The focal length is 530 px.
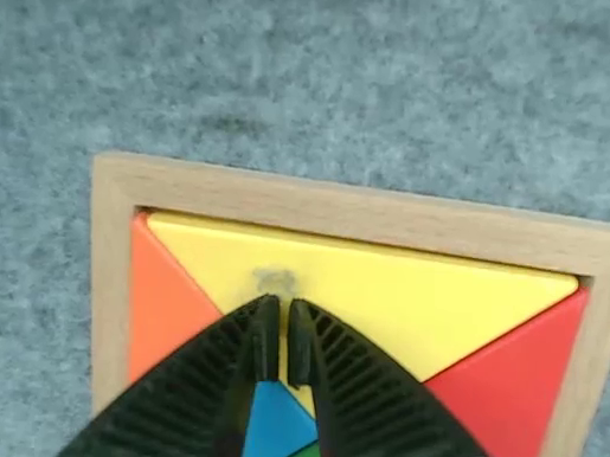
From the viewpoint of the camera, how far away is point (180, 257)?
0.402 feet

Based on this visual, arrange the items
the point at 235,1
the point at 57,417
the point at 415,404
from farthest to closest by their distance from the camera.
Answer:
1. the point at 57,417
2. the point at 235,1
3. the point at 415,404

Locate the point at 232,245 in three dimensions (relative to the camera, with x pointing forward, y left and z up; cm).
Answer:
(12.0, 1.6, -0.4)

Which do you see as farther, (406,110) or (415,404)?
(406,110)

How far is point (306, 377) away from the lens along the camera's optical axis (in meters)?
0.109

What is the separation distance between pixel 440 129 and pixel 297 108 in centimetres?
3.2

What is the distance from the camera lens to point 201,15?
0.374 feet

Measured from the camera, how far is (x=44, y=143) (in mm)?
127

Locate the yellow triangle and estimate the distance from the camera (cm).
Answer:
[419, 287], 11.9 cm

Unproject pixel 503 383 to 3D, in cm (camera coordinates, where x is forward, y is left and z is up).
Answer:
(12.4, -4.6, -3.5)

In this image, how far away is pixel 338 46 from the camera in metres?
0.113

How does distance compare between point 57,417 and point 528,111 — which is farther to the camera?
point 57,417

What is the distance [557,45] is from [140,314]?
0.110 m

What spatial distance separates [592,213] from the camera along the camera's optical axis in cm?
11.8

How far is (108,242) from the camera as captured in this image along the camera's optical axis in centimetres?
12.4

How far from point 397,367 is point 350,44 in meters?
0.067

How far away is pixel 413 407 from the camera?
8.9cm

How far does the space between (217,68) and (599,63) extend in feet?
0.264
